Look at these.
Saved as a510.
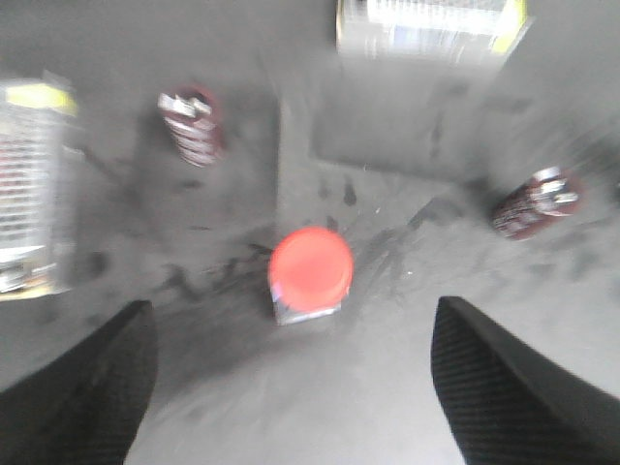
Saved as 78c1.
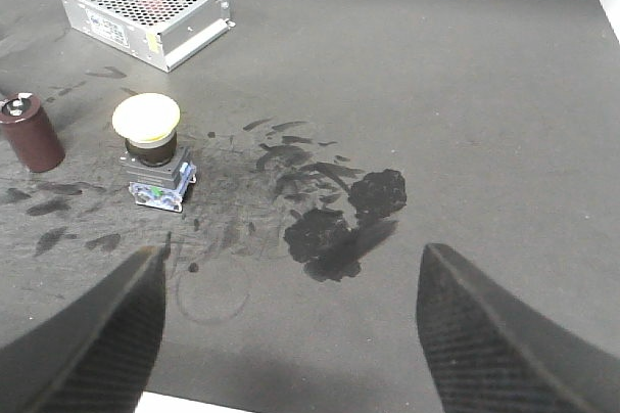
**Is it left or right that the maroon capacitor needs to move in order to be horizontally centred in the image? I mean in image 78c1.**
right

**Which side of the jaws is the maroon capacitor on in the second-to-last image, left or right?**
right

